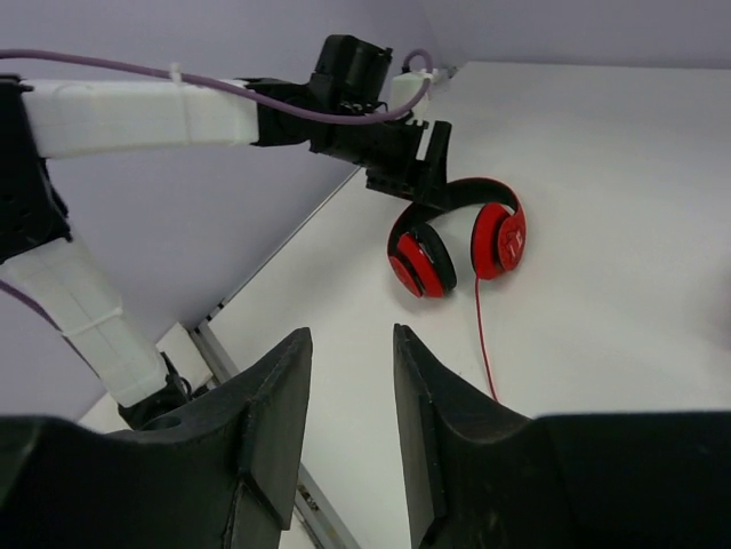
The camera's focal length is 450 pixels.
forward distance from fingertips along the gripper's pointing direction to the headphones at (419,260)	9.8 inches.
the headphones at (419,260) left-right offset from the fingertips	2.5 inches right.
